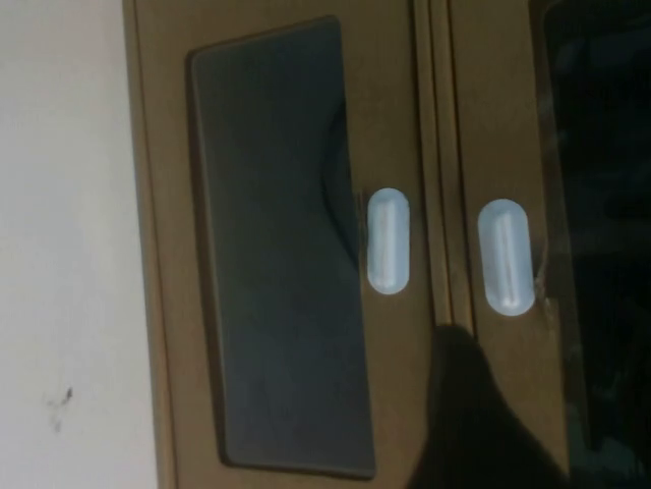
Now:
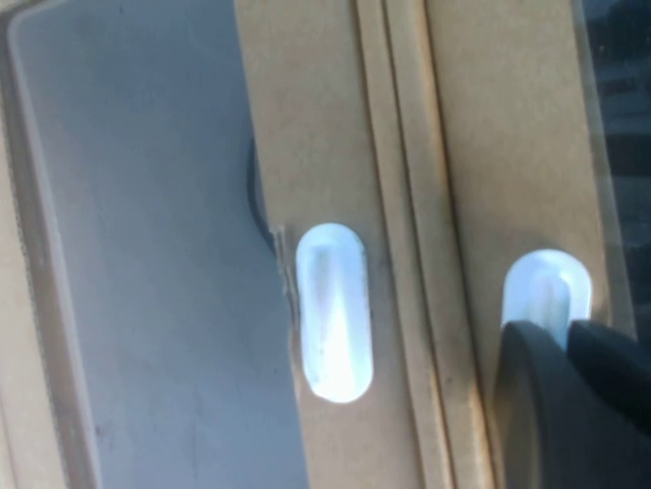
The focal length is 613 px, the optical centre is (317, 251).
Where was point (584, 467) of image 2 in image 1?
on the gripper
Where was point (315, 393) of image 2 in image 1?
[374, 288]
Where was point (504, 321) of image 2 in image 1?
[481, 249]
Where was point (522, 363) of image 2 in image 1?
on the gripper
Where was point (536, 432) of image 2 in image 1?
on the gripper
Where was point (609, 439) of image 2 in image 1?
on the gripper
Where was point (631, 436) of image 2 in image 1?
on the gripper
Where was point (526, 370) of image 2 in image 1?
on the gripper
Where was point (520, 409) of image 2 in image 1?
on the gripper
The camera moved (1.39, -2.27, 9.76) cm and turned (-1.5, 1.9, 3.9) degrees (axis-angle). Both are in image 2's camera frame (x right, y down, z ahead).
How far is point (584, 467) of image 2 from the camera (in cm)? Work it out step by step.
Same point in image 1: it moves with the camera, so can't triangulate
Depth ≈ 6.9 cm
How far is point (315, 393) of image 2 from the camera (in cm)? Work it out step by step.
Same point in image 1: (374, 288)
Lens distortion: small
With the camera's turn undone = (374, 288) rotated by (1.5, -1.9, -3.9) degrees = (355, 269)
Parallax in y = 269 − 393 = -124 px
Pixels from centre = 269 − 251 = 18 px
Depth = (focal length × move down − pixels from centre × move ahead) / parallax = (613 × (-2.27) − 18 × 9.76) / (-124) = (-1391.51 − 175.68) / (-124) = -1567.19 / (-124) = 12.6 cm
